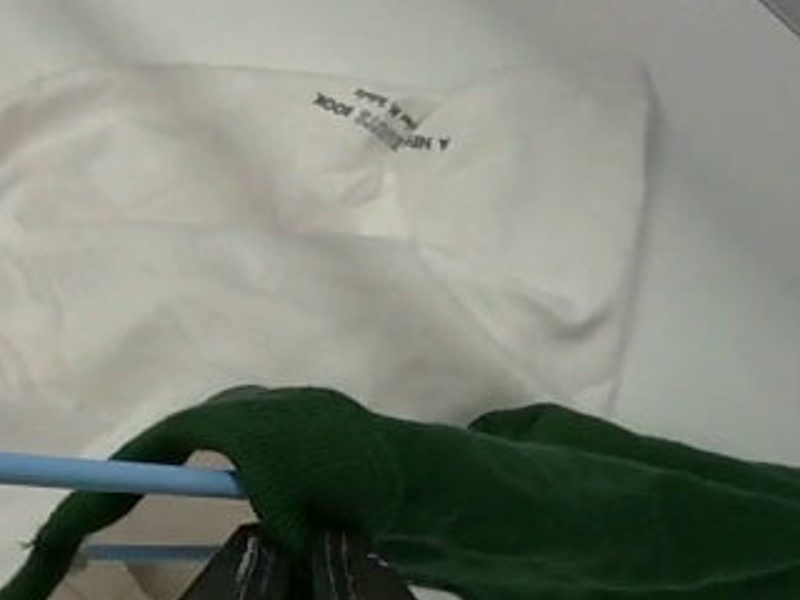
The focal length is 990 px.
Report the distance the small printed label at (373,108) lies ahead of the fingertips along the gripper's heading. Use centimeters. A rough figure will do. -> Approximately 32 centimeters
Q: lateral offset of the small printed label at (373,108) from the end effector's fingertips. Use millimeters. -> 32 millimeters to the right
